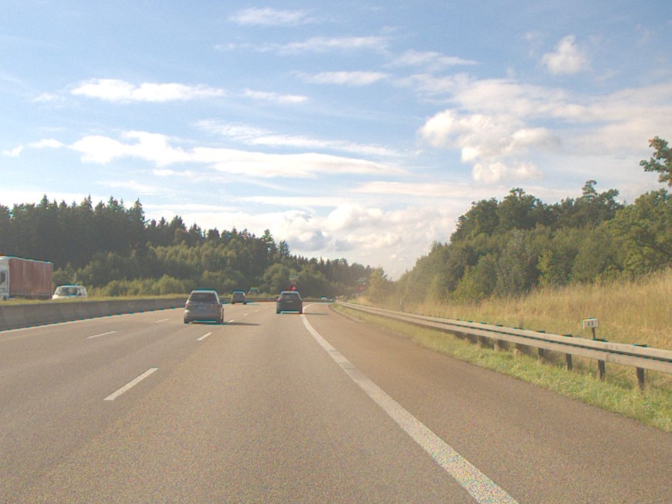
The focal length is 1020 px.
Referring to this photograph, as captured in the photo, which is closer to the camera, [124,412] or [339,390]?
[124,412]

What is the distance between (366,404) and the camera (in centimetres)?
1390

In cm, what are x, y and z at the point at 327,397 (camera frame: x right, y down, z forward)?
(-12, 201, 1473)

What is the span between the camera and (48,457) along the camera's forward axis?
908 centimetres

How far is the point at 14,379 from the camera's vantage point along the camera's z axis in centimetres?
1699

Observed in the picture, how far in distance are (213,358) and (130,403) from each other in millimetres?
9533

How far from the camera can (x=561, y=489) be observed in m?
8.09

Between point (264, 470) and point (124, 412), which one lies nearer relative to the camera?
point (264, 470)

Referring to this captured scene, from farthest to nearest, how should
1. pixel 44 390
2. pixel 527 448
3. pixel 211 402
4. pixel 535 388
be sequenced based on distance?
pixel 535 388, pixel 44 390, pixel 211 402, pixel 527 448

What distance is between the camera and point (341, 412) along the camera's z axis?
1291cm

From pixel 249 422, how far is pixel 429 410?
2732mm

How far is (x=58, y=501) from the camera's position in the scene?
7.06m

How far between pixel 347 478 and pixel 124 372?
11.1 m

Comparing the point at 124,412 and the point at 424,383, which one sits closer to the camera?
the point at 124,412

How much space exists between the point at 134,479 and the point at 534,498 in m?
3.14

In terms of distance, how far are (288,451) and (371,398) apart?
5.22 m

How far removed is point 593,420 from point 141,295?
6902 centimetres

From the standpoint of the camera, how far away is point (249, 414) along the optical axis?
12.5 meters

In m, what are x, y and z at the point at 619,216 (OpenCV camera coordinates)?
(18.84, -2.25, 69.25)

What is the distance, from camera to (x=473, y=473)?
28.6 ft

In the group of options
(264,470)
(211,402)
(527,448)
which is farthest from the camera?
(211,402)

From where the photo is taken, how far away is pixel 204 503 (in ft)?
23.7

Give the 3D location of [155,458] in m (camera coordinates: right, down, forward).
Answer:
(-1.65, 1.80, 9.19)
